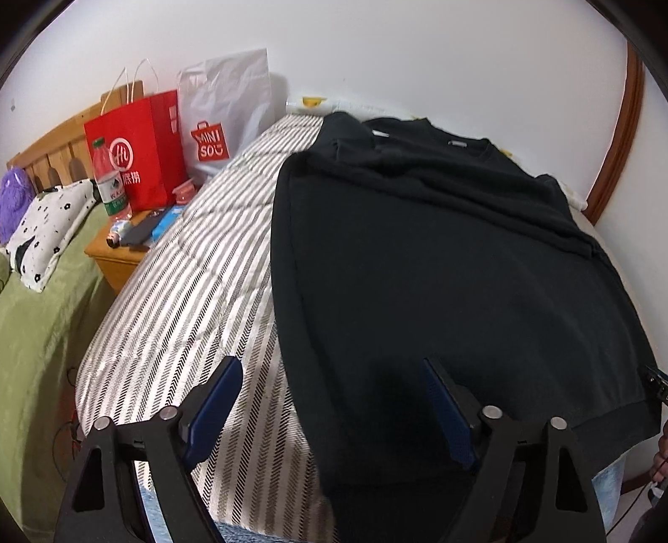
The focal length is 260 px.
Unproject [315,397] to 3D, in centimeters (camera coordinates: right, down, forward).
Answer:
(-0.8, 5.8, 10.9)

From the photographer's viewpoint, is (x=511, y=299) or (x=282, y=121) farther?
(x=282, y=121)

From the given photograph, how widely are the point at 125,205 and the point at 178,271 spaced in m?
0.484

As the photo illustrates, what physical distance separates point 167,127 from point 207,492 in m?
0.607

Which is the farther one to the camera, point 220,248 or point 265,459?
point 220,248

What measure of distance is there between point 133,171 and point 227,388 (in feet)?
1.928

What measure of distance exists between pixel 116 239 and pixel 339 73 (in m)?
0.594

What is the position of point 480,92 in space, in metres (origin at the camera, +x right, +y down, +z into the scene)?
(0.350, -0.435, 0.433)

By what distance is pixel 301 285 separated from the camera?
156 millimetres

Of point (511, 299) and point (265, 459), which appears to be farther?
point (511, 299)

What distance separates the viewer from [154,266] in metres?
0.162

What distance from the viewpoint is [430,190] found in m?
0.267

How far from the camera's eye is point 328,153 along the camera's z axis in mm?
277

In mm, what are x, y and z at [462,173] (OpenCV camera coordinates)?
(161, -124, 280)

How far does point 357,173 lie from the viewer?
0.846ft

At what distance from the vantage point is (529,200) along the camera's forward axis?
0.997ft

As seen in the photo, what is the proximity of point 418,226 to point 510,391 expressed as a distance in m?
0.161

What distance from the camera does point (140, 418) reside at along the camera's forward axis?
0.294 feet

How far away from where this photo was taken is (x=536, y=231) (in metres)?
0.267

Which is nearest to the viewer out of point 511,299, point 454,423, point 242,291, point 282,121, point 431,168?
point 454,423

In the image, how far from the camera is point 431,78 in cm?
43.9

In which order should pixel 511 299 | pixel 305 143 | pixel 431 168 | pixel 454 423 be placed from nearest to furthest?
1. pixel 454 423
2. pixel 511 299
3. pixel 431 168
4. pixel 305 143

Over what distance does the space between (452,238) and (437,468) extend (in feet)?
0.645
